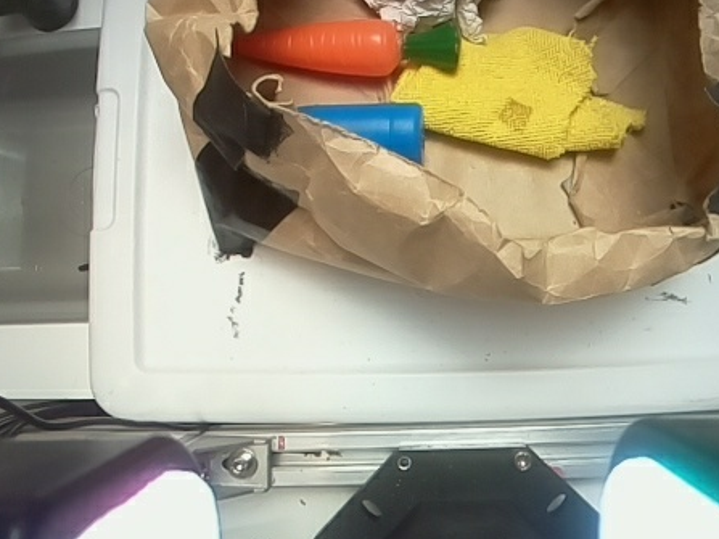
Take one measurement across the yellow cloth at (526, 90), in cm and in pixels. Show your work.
Real size ≈ 12.4 cm
Opposite edges: (422, 66), (643, 118)
Size in the image = sqrt((643 - 422)^2 + (118 - 66)^2) = 227 px
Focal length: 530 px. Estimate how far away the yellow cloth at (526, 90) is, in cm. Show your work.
Distance = focal length * real size / size in the image = 530 * 12.4 / 227 = 29.0 cm
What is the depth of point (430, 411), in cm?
27.8
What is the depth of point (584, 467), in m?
0.28
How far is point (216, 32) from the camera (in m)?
0.20
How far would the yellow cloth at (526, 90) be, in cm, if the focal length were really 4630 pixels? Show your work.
Distance = focal length * real size / size in the image = 4630 * 12.4 / 227 = 252.9 cm
